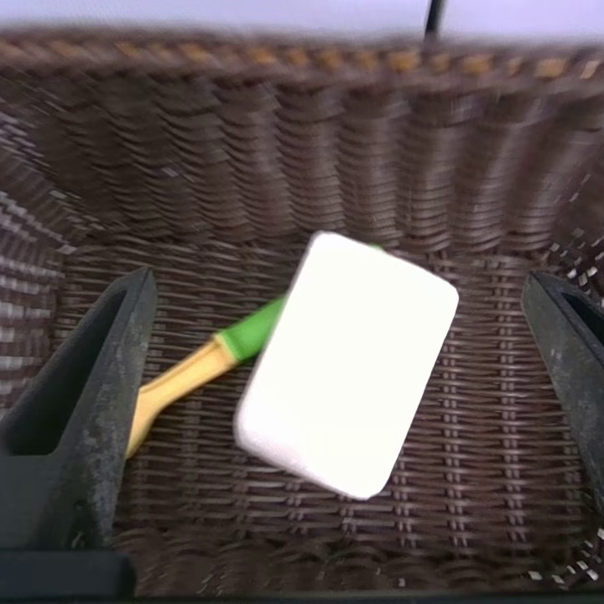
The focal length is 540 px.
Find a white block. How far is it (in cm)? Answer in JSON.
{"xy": [332, 395], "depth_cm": 19.5}
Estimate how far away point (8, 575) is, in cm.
6.0
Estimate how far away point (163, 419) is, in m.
0.23
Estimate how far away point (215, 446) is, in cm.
22.6
